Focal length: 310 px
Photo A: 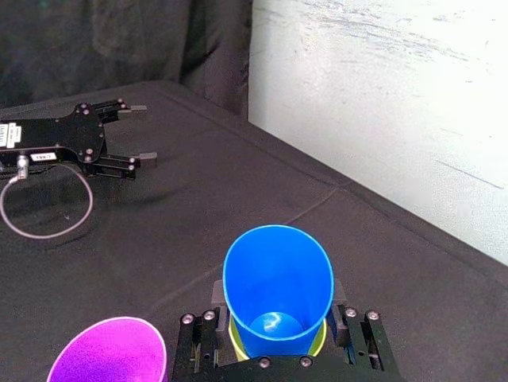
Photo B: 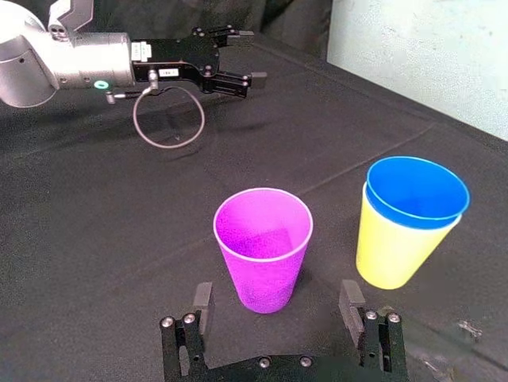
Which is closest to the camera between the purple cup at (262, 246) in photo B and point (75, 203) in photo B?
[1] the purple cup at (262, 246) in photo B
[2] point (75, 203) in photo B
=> 1
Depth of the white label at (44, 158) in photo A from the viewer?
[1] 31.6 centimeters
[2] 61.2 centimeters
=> 1
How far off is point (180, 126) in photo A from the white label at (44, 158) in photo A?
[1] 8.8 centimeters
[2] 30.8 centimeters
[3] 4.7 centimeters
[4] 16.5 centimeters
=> 2
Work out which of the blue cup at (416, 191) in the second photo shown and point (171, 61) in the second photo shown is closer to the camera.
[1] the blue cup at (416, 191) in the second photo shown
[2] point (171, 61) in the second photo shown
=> 1
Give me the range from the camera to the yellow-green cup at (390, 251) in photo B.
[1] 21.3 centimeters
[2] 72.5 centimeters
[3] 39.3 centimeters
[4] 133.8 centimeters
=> 1
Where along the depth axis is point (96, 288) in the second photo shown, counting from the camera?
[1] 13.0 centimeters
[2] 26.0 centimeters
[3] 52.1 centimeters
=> 2
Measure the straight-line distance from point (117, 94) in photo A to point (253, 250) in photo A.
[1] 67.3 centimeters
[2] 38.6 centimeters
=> 1
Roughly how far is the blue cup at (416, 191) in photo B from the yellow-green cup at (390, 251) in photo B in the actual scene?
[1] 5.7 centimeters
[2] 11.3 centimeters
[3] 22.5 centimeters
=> 1
